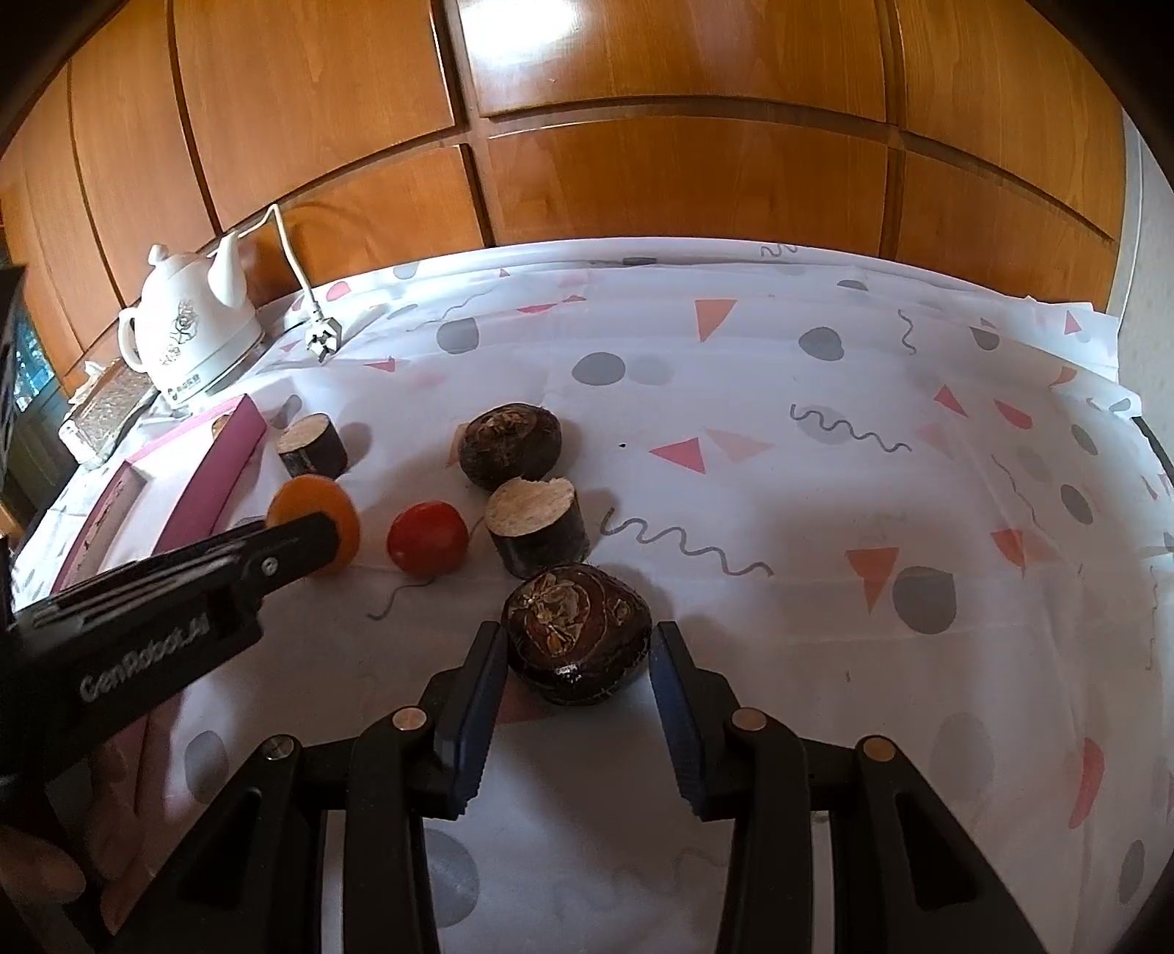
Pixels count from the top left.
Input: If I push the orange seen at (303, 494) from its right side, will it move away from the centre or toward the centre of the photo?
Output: Away from the centre.
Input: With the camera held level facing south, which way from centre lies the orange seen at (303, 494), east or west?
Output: East.
